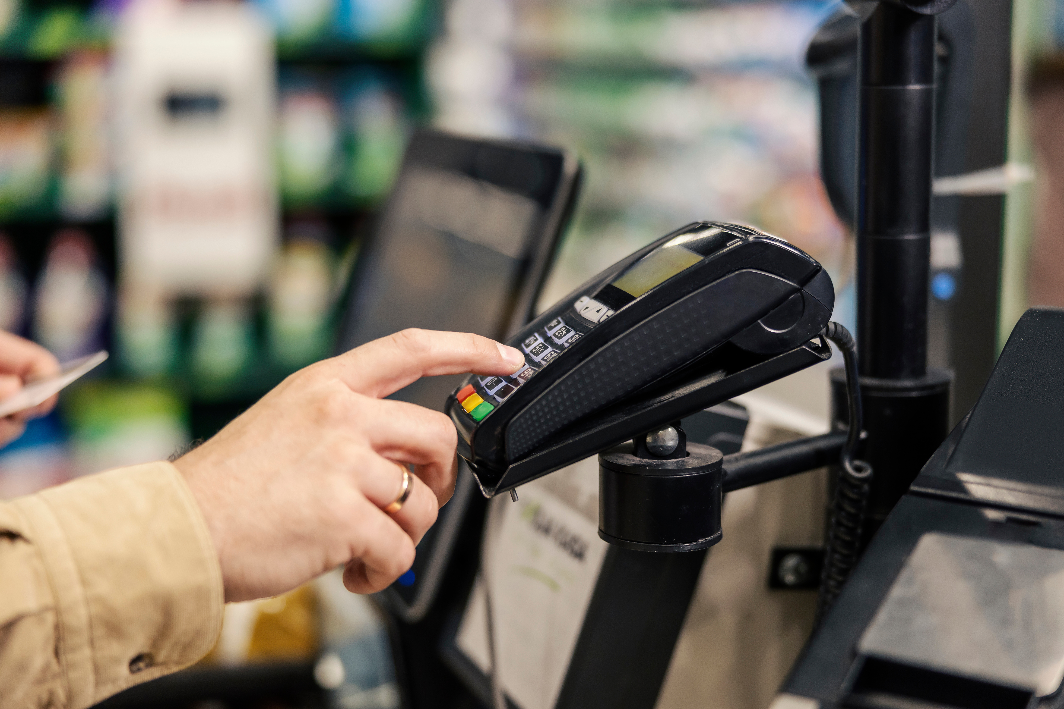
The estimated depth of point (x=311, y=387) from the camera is 679 mm.
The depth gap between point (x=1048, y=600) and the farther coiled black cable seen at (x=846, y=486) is 136 mm.
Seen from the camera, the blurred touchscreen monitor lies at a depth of 1032 mm.
